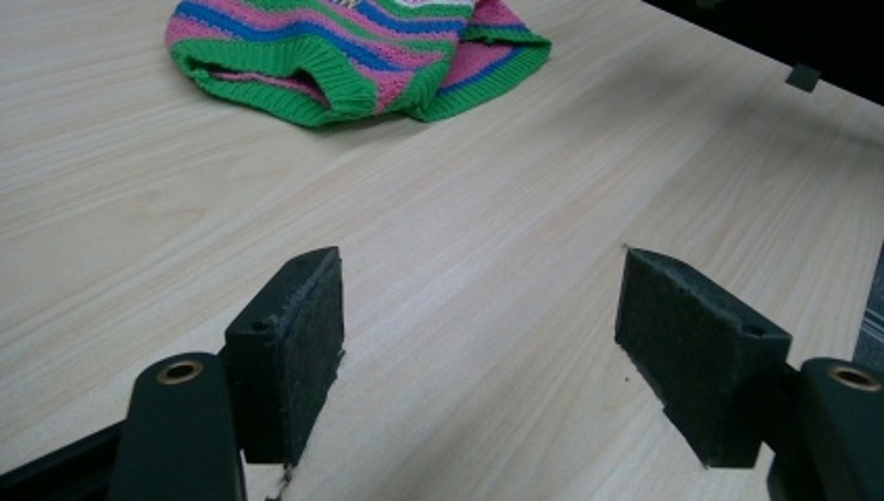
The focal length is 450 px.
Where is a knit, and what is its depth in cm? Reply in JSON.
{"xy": [324, 61], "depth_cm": 23.8}
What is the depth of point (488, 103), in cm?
27.7
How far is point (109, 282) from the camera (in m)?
0.163
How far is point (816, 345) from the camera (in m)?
0.192
